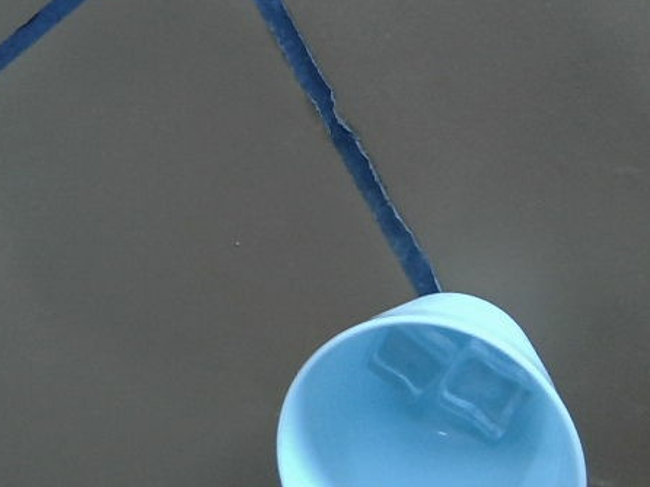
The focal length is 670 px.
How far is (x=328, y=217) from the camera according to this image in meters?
0.258

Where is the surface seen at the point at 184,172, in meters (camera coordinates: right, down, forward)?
(-0.058, -0.029, 0.273)

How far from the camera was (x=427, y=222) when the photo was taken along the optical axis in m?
0.248

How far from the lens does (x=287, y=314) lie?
0.879ft

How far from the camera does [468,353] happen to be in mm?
234

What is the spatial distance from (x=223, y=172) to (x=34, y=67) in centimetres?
10.1

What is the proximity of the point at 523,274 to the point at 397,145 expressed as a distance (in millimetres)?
64

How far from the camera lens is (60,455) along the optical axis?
0.309m

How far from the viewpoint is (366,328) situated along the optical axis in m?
0.171

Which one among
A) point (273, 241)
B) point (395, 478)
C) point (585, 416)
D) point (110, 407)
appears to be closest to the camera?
point (395, 478)

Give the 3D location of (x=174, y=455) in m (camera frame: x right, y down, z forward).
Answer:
(-0.065, 0.091, 0.291)

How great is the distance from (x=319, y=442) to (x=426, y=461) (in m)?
0.051

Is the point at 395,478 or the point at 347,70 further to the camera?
the point at 347,70

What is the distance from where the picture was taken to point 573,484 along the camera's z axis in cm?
16.9

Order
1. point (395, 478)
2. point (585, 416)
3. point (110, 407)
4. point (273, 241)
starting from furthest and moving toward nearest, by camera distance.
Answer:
1. point (110, 407)
2. point (273, 241)
3. point (585, 416)
4. point (395, 478)

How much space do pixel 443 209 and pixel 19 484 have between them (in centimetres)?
23.8

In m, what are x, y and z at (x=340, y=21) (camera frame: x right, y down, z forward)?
(0.006, -0.082, 0.247)

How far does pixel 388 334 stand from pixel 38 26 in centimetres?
19.8

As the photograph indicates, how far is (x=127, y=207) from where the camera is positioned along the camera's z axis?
28.3 cm

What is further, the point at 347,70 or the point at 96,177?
the point at 96,177

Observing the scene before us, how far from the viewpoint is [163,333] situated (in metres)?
0.285

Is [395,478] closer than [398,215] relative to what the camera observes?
Yes

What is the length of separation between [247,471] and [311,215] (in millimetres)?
111
